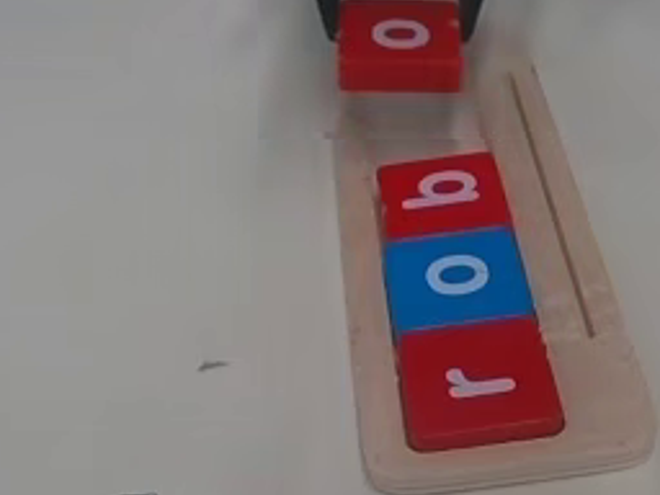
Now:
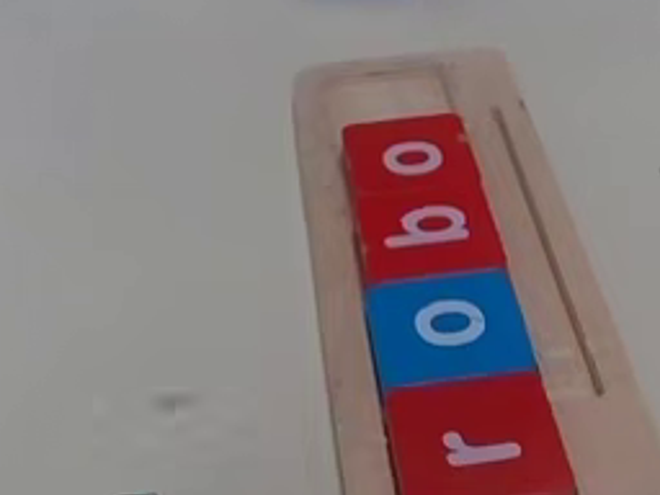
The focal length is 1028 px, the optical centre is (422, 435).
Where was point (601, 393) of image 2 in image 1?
[593, 336]
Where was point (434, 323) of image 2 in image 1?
[443, 275]
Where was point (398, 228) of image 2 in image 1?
[414, 191]
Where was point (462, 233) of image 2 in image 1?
[472, 195]
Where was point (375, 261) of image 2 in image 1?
[392, 221]
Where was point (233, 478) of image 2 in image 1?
[258, 411]
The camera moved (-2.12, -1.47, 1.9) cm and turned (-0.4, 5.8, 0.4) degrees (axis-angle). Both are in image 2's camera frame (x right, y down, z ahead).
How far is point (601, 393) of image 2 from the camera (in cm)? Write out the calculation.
Match in image 1: (593, 336)
Lens distortion: small
Without the rotation = (593, 336) rotated by (0.4, -5.8, -0.4) degrees = (487, 329)
Parallax in x = 487 - 601 = -114 px
Pixels from centre = 487 - 422 = 65 px
Depth = (focal length * move right - pixels from centre * move ahead) / parallax = (1028 * (-2.12) - 65 * 1.9) / (-114) = (-2179.36 - 123.5) / (-114) = -2302.86 / (-114) = 20.2 cm
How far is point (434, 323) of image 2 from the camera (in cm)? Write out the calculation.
Match in image 1: (443, 275)
Lens distortion: small
Without the rotation = (443, 275) rotated by (0.4, -5.8, -0.4) degrees = (338, 267)
Parallax in x = 338 - 434 = -96 px
Pixels from centre = 338 - 422 = -84 px
Depth = (focal length * move right - pixels from centre * move ahead) / parallax = (1028 * (-2.12) - (-84) * 1.9) / (-96) = (-2179.36 - (-159.6)) / (-96) = -2019.76 / (-96) = 21.0 cm
